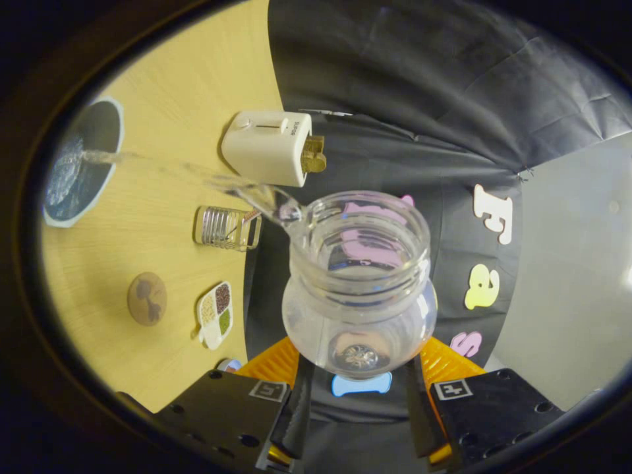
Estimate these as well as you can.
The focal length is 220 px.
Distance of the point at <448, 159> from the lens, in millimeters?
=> 854
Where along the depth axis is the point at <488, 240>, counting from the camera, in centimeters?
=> 81.5
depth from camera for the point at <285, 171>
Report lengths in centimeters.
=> 45.2
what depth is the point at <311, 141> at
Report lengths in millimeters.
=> 448
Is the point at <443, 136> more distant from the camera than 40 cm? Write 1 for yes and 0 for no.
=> 1
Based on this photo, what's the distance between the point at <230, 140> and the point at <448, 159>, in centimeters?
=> 97.1
